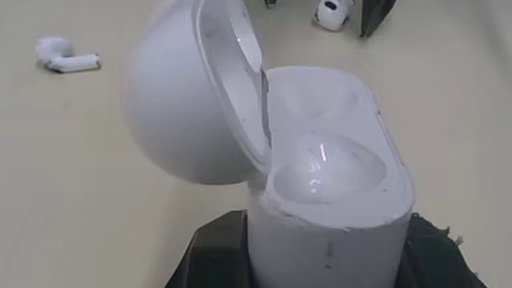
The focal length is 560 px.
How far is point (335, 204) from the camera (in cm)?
6.6
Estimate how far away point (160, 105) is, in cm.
6.4
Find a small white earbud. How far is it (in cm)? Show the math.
Pixel: (55, 49)
Edges: (36, 54), (96, 54)
Size in pixels = 96 − 36 = 60 px
Actual size ≈ 2.3 cm
Depth = focal length × actual size ÷ size in pixels = 560 × 2.3 ÷ 60 = 21.5 cm
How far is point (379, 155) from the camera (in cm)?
7.4
